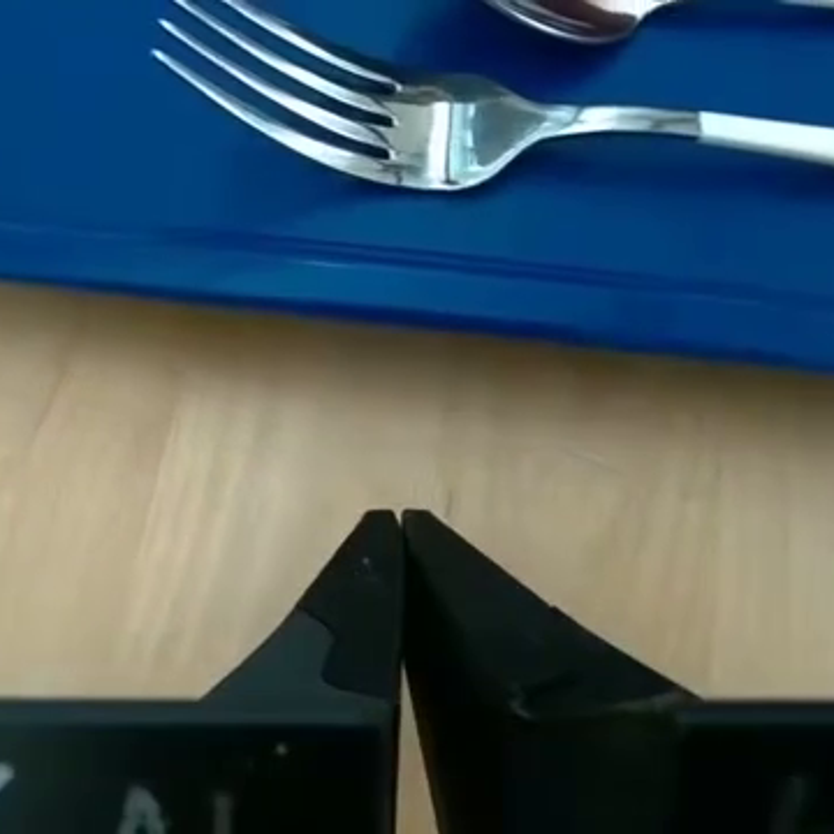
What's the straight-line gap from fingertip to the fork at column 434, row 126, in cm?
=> 7.9 centimetres
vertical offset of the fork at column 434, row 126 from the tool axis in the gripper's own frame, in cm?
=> up: 6.0 centimetres
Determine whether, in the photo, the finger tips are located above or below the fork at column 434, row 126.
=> below
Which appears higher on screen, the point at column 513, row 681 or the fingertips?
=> the fingertips
